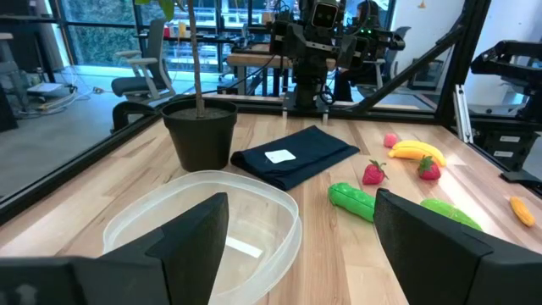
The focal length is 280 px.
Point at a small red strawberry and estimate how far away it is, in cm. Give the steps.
Location: (373, 174)
Endpoints: (375, 161), (375, 184)
Size in the image = 184 - 161 = 23 px
True size ≈ 3.7 cm
Distance = focal length × true size / size in the image = 280 × 3.7 / 23 = 45.0 cm
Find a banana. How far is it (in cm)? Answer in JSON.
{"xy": [411, 149], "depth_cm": 51.4}
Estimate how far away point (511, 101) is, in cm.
397.8
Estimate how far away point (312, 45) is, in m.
0.54
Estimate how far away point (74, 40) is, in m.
4.32
